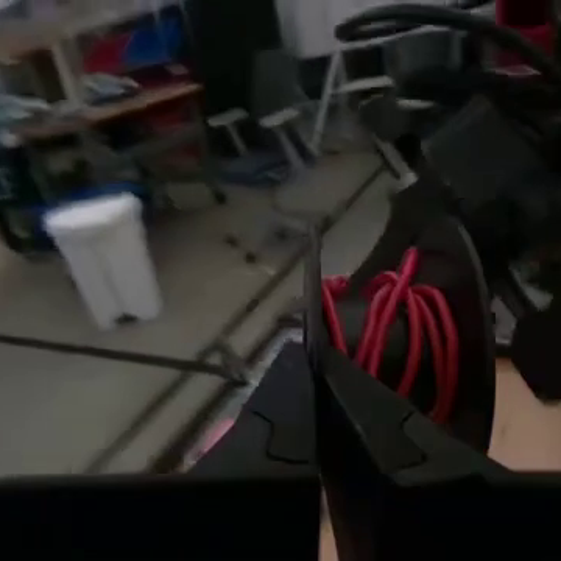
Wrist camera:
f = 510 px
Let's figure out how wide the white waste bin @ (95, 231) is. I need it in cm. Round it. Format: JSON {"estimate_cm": 38}
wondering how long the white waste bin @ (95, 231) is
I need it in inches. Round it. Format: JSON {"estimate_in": 26}
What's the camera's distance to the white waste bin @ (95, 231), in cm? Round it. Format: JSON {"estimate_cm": 236}
